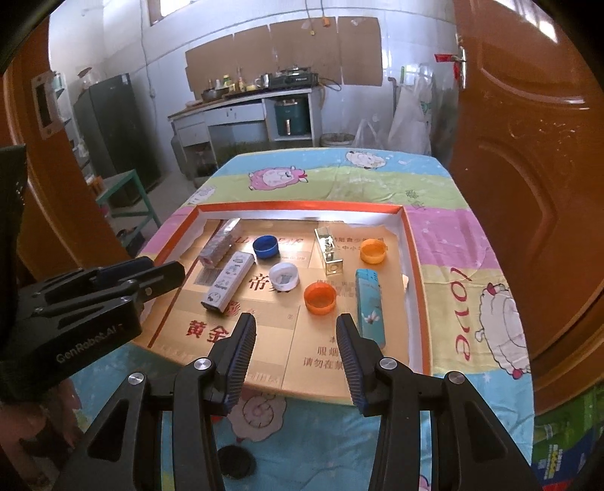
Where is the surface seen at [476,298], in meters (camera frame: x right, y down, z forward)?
(0.197, 0.044, 0.198)

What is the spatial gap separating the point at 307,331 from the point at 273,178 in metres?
0.329

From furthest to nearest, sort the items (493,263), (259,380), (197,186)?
1. (197,186)
2. (493,263)
3. (259,380)

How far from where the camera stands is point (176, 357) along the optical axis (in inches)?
7.58

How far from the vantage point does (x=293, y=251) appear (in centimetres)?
27.7

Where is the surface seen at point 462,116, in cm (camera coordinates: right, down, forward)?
(63.8, -54.8, 60.5)

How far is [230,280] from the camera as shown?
239mm

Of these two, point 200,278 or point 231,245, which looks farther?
point 231,245

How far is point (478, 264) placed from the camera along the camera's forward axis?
22.9cm

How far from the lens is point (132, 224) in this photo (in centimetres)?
162.4

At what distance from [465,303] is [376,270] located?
108 millimetres

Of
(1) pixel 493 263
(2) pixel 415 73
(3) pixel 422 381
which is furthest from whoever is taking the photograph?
(2) pixel 415 73

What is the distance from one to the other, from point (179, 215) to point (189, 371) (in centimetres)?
37.5

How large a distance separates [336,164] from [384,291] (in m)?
0.328

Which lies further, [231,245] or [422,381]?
[231,245]

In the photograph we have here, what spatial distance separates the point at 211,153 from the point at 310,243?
1.884 meters

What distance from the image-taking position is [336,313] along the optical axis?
21.1cm

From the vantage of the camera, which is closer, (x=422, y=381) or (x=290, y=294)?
(x=422, y=381)

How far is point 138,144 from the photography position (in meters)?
1.938

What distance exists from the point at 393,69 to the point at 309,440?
85.34 inches

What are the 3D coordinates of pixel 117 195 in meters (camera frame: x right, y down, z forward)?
(-1.977, -0.690, 1.923)

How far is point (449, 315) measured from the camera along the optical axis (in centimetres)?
19.1

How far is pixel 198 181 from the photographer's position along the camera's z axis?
195.0 centimetres
